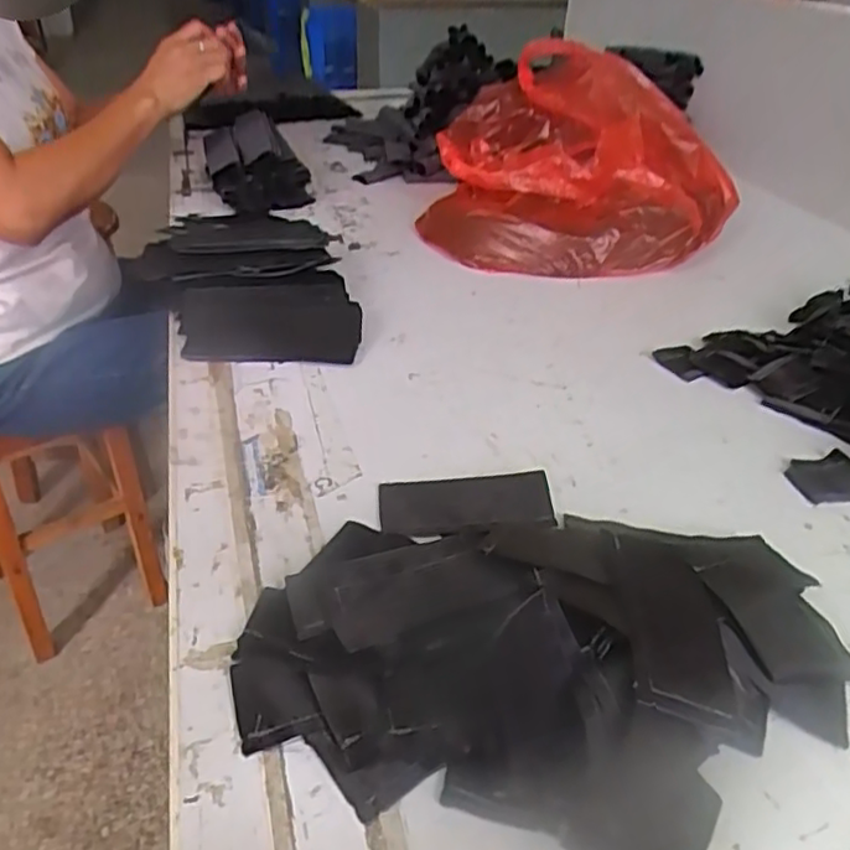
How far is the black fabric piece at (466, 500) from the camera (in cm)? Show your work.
Edges: (379, 512), (550, 498)
True size ≈ 11.7 cm
Size in the image = sqrt((550 - 379)^2 + (512 - 498)^2) = 172 px
Focal length ≈ 740 px
Distance = focal length * true size / size in the image = 740 * 11.7 / 172 = 50.3 cm
